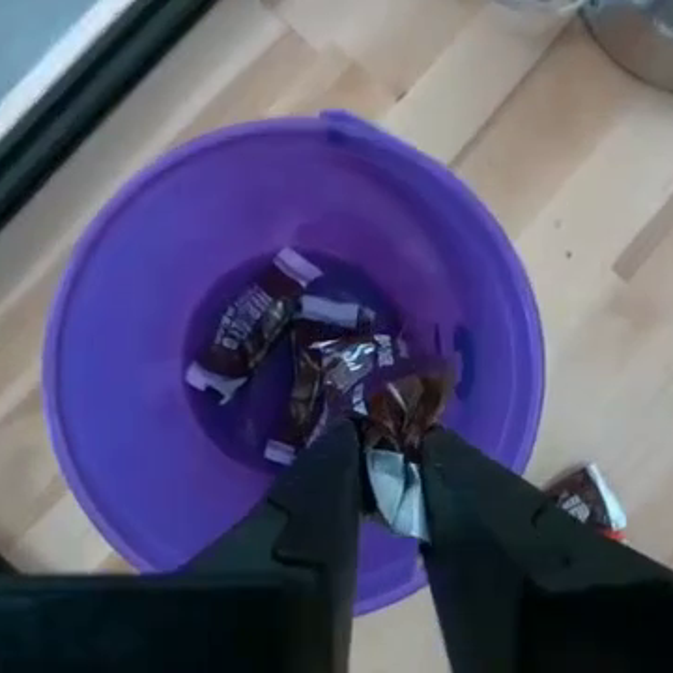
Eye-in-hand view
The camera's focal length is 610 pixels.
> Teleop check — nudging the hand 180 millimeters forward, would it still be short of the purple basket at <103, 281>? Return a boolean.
False
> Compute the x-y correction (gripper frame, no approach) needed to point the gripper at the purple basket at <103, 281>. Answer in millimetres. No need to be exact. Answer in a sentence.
That's 81 millimeters to the left and 10 millimeters up.
